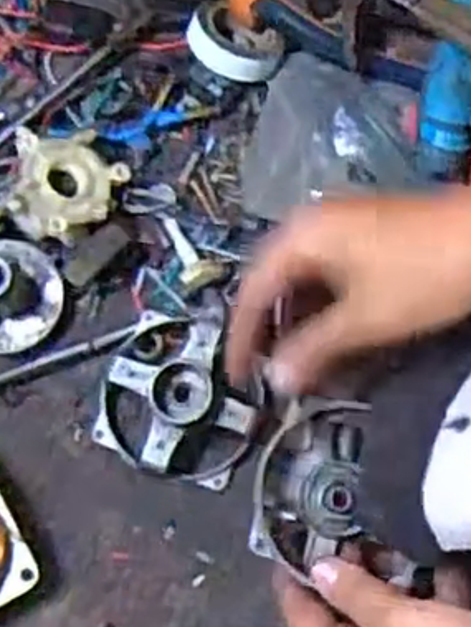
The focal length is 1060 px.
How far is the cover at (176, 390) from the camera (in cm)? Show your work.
Edge pixels: (209, 310), (209, 490)
Physical span ~ 8.9 cm
Span in the image = 490 - 310 = 180 px
Depth = focal length * physical span / span in the image = 1060 * 8.9 / 180 = 52.4 cm
